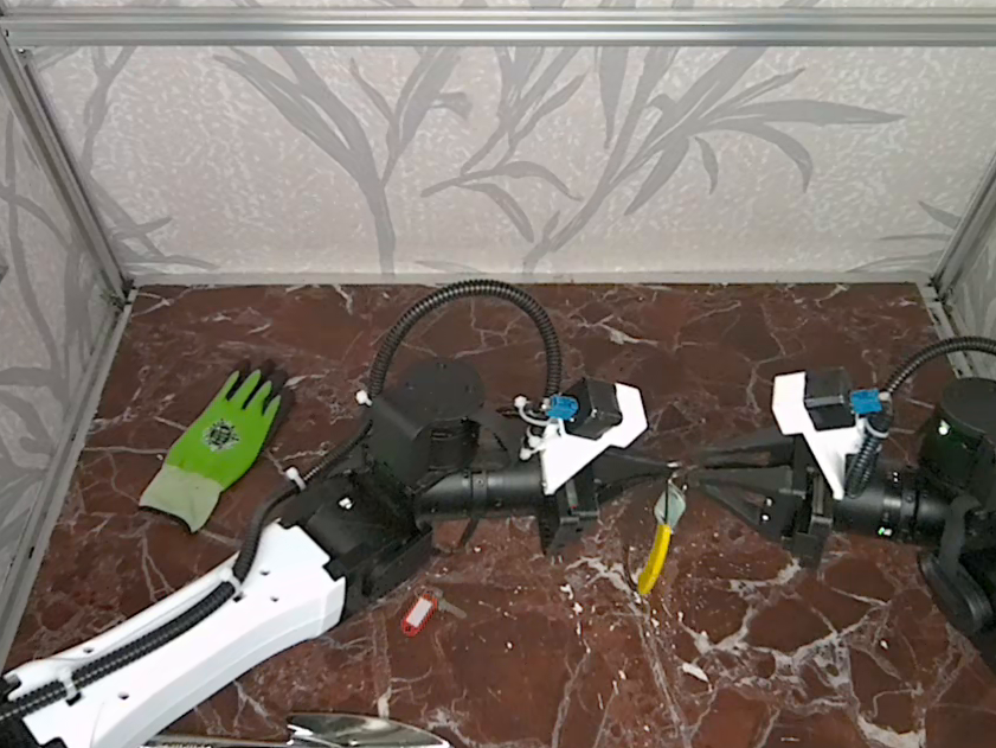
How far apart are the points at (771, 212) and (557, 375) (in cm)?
76.3
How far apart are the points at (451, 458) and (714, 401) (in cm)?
62.3
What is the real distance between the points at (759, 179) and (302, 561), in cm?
86.8
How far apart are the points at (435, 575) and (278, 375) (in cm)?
34.6
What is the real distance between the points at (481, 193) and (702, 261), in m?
0.345
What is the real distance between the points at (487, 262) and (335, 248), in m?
0.217
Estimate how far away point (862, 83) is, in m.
1.053
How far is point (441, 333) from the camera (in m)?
1.192
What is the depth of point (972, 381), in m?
0.578
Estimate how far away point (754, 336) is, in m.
1.184
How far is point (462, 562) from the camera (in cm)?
96.3
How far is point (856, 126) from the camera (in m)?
1.103
